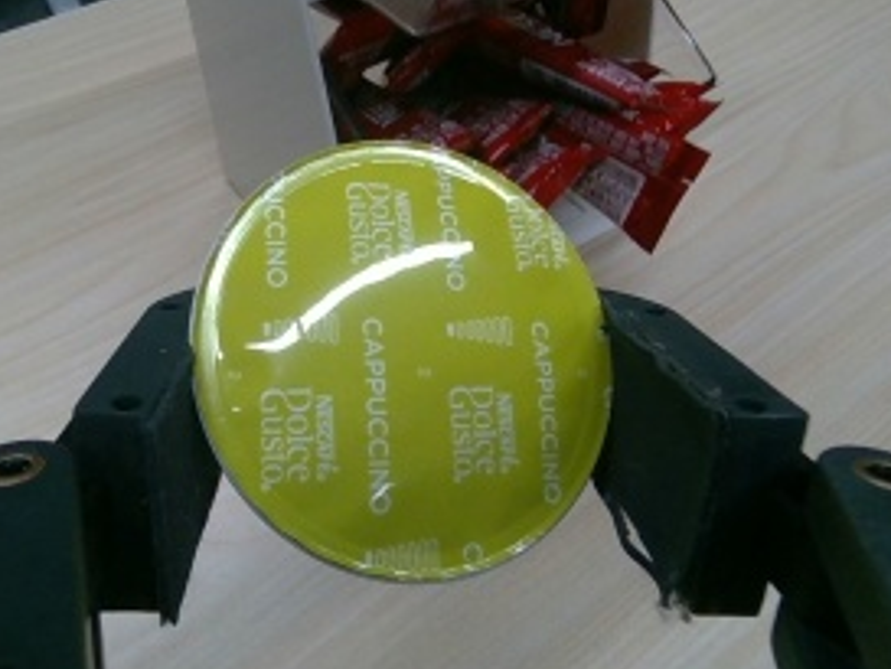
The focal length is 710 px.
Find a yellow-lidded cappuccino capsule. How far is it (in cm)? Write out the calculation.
Position in the image: (399, 376)
Endpoints: (401, 145), (401, 579)
Size in the image = 579 - 145 = 434 px
Actual size ≈ 5.2 cm
Depth = focal length × actual size / size in the image = 710 × 5.2 / 434 = 8.5 cm
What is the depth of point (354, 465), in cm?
8.0
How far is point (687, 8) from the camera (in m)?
0.417
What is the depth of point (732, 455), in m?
0.069
